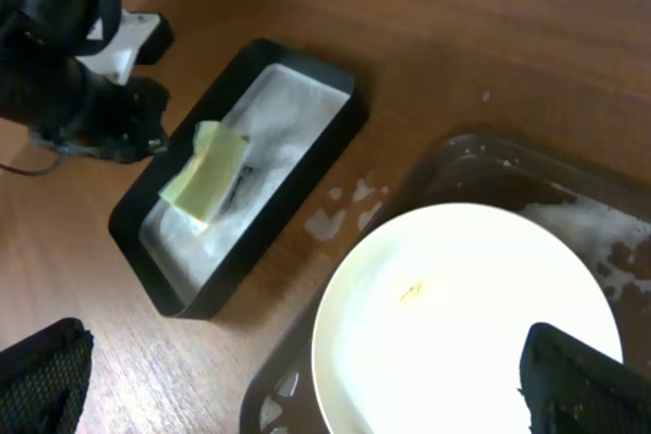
Operator: Taking the foamy sponge as the fixed target, in which direction, right or left, must the smeared plate at (459, 274) travel within the frame?
Robot: left
Operator: For reaching the foamy sponge, does the smeared plate at (459, 274) go up or down in the picture?
Robot: up
Operator: Would the gripper fingertips undershoot the foamy sponge given a forward move of 190 millimetres? Reply YES or NO.
Robot: YES
